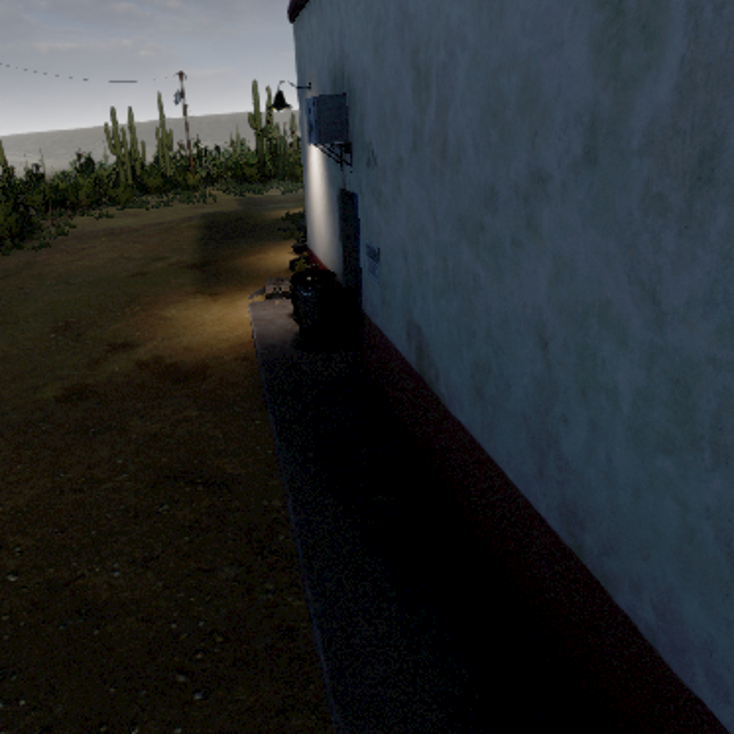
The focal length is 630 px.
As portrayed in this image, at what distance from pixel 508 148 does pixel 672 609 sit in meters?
2.36

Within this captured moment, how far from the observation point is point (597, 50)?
9.00 ft

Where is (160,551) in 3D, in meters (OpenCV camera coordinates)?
(-1.62, 1.42, 4.76)

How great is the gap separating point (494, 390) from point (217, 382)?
4596 millimetres

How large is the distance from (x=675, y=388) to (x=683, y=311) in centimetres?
30

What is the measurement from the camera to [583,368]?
3212mm

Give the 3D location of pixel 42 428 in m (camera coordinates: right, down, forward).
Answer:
(-3.72, 0.70, 6.73)

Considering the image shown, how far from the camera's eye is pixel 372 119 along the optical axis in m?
6.32

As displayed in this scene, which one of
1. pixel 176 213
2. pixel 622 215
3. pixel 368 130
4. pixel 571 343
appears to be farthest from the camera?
pixel 176 213

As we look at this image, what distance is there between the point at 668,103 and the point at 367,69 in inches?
179

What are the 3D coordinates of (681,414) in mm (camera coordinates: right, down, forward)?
(1139, 162, 2603)

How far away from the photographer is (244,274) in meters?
13.5

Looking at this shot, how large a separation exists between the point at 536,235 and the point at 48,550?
13.9 ft

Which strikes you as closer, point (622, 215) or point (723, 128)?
point (723, 128)

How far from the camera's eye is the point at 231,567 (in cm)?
463

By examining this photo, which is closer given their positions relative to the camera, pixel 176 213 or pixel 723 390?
pixel 723 390

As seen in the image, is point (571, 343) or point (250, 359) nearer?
point (571, 343)

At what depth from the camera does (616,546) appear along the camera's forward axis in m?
3.16

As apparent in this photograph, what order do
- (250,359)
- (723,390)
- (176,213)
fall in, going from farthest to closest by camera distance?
(176,213) → (250,359) → (723,390)

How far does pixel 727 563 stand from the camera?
2503mm

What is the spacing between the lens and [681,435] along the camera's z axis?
2622mm

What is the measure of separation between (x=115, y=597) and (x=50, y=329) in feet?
24.0

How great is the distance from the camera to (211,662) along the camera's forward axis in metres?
3.84
